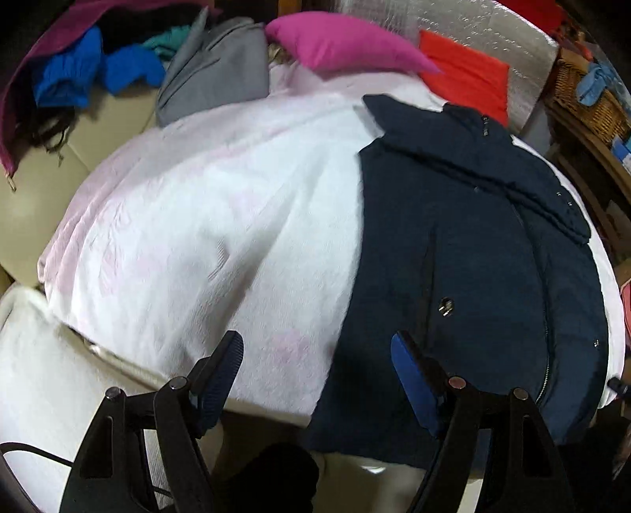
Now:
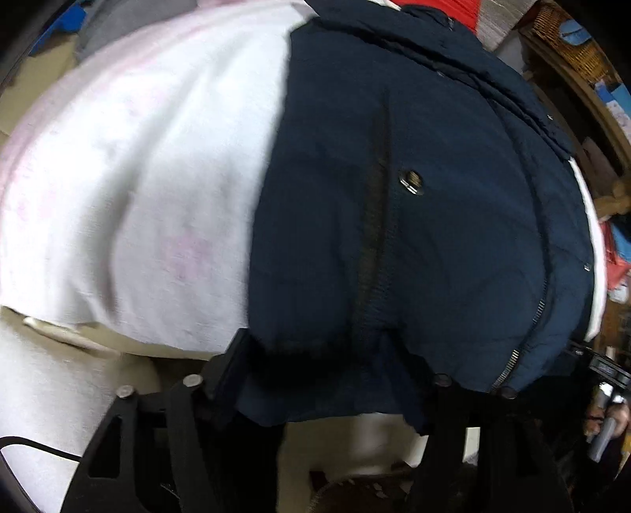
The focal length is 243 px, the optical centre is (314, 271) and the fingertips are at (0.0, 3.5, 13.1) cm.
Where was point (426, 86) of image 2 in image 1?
[465, 208]
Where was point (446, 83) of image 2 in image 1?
[481, 199]
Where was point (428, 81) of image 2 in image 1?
[467, 201]
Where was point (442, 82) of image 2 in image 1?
[478, 199]
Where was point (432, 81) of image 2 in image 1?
[470, 200]
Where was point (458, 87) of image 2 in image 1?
[491, 201]
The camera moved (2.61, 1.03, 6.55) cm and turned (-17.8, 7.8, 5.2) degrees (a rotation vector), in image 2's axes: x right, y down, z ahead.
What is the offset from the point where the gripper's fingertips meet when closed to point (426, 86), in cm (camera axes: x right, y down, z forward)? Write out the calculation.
In image 1: (465, 208)
Lens distortion: too large to triangulate
Depth by eye ≈ 13.6 cm
Right of the camera ≈ 8.9 cm
Down from the camera ≈ -14.7 cm
Offset = (right, down, depth) - fingertips = (8.9, -14.7, 13.6) - (0.0, 3.5, 13.1) = (8.9, -18.2, 0.5) cm
Between the fingers? no
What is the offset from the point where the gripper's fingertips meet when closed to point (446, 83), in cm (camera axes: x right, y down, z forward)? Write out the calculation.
In image 1: (481, 199)
Lens distortion: too large to triangulate
Depth by eye ≈ 15.2 cm
Right of the camera ≈ 12.5 cm
Down from the camera ≈ -17.9 cm
Offset = (right, down, depth) - fingertips = (12.5, -17.9, 15.2) - (0.0, 3.5, 13.1) = (12.5, -21.4, 2.1) cm
Between the fingers? no
